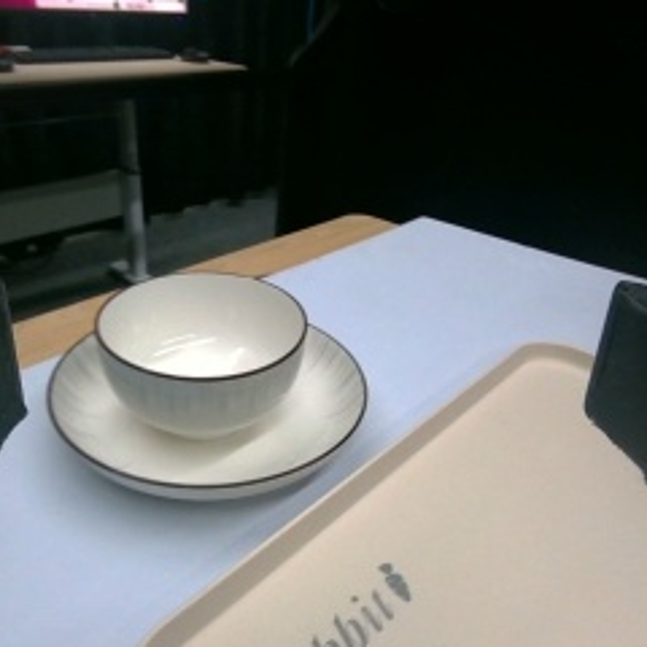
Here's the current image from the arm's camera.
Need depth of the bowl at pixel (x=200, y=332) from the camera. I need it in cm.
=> approx. 37.3cm
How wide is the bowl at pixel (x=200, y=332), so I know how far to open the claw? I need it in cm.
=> approx. 9.9cm
